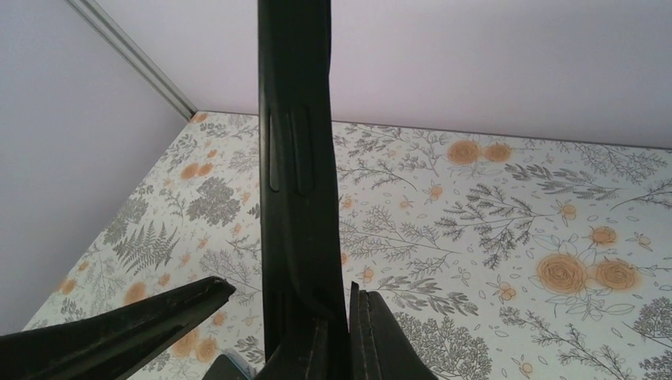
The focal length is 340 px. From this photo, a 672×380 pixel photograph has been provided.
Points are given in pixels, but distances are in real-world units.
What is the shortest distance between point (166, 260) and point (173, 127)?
380 mm

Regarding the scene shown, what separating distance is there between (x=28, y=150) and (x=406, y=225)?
653 millimetres

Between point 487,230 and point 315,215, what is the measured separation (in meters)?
0.342

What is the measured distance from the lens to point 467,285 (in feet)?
1.130

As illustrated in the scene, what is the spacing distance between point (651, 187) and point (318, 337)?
406 mm

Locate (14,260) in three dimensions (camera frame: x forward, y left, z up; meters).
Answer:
(0.595, 0.570, -0.118)

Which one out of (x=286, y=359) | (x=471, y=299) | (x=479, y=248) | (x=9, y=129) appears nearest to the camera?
(x=286, y=359)

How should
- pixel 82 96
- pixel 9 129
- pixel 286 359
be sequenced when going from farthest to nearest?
1. pixel 82 96
2. pixel 9 129
3. pixel 286 359

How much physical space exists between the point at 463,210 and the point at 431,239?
0.051 metres

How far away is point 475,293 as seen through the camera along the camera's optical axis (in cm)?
33.8

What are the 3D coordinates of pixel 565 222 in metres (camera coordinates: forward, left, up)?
(0.341, -0.231, -0.030)

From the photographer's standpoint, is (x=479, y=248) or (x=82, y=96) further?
(x=82, y=96)

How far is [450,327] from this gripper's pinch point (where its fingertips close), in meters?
0.275

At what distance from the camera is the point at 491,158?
415mm

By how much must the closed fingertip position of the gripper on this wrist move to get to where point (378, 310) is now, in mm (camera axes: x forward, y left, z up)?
(-15, -8, 6)

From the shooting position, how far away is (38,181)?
0.603 meters

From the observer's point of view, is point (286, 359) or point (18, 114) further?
point (18, 114)

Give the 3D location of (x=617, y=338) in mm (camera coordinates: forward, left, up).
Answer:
(277, -231, -120)

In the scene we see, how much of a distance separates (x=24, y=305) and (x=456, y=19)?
0.836 m

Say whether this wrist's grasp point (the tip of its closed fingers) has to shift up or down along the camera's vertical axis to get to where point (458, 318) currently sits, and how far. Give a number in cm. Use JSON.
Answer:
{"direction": "down", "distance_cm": 8.9}

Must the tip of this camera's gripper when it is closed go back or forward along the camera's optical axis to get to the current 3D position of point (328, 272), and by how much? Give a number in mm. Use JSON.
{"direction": "back", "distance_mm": 21}

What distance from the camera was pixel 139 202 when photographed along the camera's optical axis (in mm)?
660

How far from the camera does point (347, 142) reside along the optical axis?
1.731 ft

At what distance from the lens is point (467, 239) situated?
14.61 inches

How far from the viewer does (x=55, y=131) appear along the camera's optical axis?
1.998 ft

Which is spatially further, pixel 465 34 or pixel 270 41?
pixel 465 34

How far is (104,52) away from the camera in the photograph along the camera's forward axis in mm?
649
